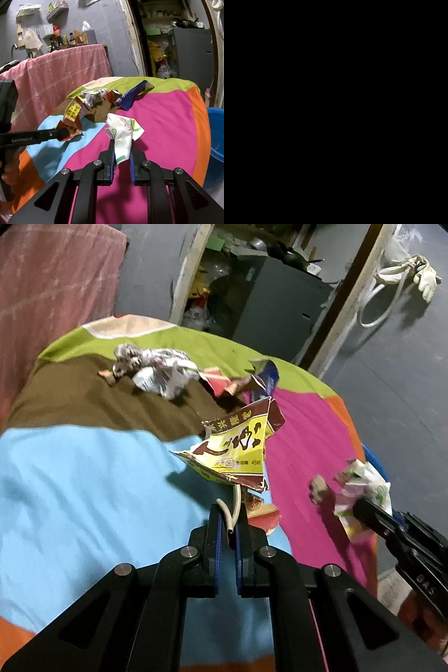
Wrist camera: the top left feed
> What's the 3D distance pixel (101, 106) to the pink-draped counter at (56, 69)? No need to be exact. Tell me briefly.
Straight line: 294 millimetres.
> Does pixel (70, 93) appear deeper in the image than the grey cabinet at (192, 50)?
No.
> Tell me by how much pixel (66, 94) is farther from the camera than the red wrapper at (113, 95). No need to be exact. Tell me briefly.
Around 209 millimetres deeper.
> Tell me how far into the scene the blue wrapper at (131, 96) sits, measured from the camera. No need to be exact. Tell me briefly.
Maybe 253 millimetres.
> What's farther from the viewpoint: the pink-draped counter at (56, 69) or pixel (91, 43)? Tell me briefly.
I think pixel (91, 43).
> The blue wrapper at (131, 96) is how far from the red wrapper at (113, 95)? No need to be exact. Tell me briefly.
approx 46 millimetres
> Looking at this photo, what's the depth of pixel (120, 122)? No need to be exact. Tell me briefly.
Estimated at 113 millimetres.
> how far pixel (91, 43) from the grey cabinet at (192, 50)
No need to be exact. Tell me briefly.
Estimated: 964 millimetres.
